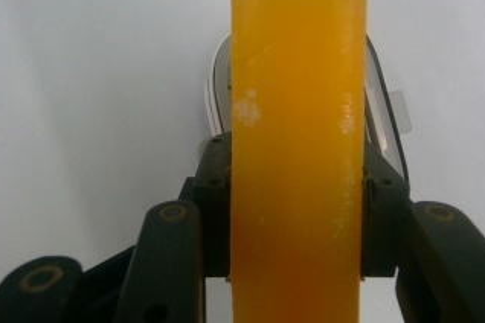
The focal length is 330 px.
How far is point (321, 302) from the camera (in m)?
0.075
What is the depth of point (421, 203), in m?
0.074
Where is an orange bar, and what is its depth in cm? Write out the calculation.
Position in the image: (299, 15)
Edge pixels: (232, 145), (364, 146)
Size in the image = √((364 - 232)² + (146 - 145)²) = 132 px
Actual size ≈ 3.0 cm
Distance = focal length × actual size / size in the image = 330 × 3.0 / 132 = 7.5 cm
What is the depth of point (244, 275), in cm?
7.7
